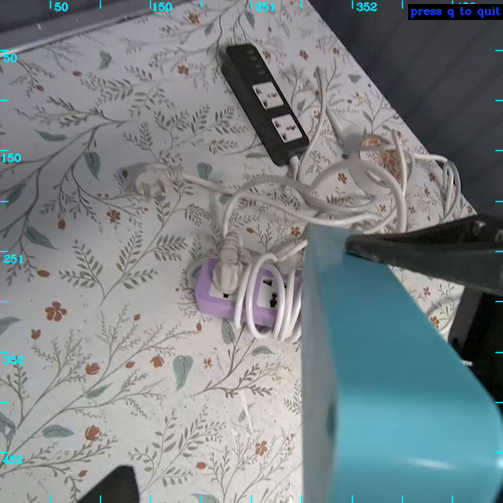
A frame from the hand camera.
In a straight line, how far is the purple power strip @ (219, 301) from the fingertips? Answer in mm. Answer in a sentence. The purple power strip @ (219, 301) is located 258 mm from the end effector's fingertips.
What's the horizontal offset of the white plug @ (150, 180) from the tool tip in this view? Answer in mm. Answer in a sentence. The lateral shift required before the jaws line up with the white plug @ (150, 180) is 156 mm to the left.
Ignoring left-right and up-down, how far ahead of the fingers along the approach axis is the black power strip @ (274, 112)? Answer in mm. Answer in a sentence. The approach depth from the fingertips to the black power strip @ (274, 112) is about 437 mm.
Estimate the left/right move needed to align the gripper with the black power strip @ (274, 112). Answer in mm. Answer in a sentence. The lateral offset of the black power strip @ (274, 112) from the gripper fingertips is 30 mm to the left.
